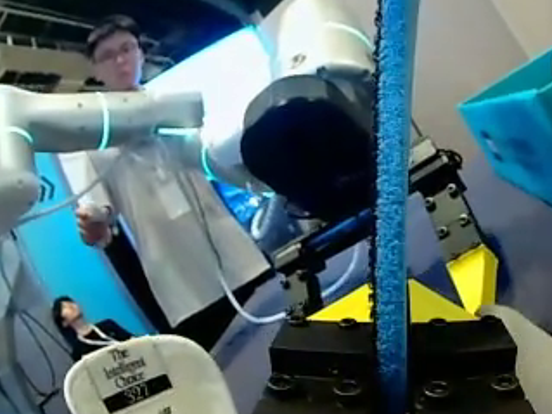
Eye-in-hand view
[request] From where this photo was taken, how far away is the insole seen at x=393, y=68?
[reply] 6.5 centimetres
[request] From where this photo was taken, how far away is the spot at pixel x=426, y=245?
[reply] 50.1 centimetres
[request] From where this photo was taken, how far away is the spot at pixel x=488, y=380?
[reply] 6.6 centimetres
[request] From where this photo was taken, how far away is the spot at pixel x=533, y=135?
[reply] 26.8 centimetres
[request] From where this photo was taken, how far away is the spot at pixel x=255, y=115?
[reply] 19.8 centimetres
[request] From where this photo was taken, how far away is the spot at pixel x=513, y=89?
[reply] 50.9 centimetres
